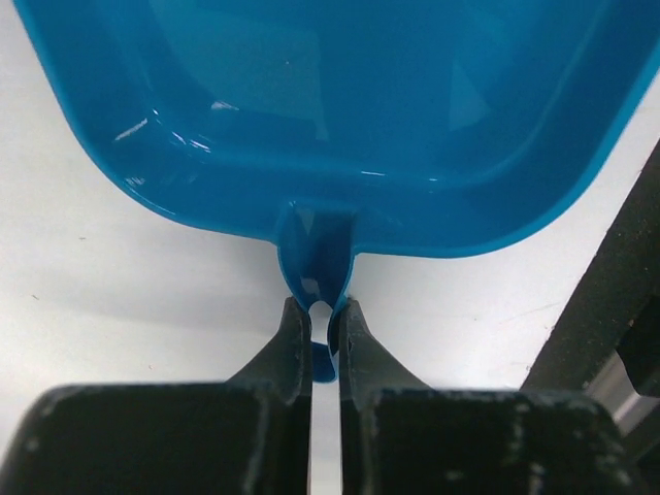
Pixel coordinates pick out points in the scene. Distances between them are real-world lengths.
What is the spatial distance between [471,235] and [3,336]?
0.770ft

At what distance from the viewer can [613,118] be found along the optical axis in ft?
0.264

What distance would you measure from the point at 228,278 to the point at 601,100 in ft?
0.408

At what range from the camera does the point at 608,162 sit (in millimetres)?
102

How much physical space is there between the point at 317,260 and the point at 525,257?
0.212 ft

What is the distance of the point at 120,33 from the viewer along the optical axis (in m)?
0.097

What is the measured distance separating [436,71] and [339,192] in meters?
0.040

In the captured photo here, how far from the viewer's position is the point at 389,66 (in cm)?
9.7

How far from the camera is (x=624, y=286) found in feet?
0.478

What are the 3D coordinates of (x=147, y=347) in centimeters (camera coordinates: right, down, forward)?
(-8.8, 4.6, 19.0)

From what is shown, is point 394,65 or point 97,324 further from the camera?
point 97,324

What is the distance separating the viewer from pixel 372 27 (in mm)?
92

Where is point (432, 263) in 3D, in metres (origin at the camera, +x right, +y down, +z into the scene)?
(0.032, 0.004, 0.132)

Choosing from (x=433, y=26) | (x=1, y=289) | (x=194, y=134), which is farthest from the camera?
(x=1, y=289)

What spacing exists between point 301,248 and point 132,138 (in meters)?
0.054

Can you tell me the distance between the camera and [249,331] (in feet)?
0.559

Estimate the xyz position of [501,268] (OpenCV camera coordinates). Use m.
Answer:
(0.054, 0.006, 0.129)

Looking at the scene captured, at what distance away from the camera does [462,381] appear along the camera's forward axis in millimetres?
170

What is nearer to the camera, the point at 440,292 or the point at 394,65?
the point at 394,65

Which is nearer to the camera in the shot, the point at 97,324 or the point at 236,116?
the point at 236,116

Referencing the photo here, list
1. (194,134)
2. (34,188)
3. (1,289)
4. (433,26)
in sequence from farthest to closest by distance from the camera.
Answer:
1. (1,289)
2. (34,188)
3. (194,134)
4. (433,26)

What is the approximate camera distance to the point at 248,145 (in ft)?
0.377

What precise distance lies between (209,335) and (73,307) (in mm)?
63
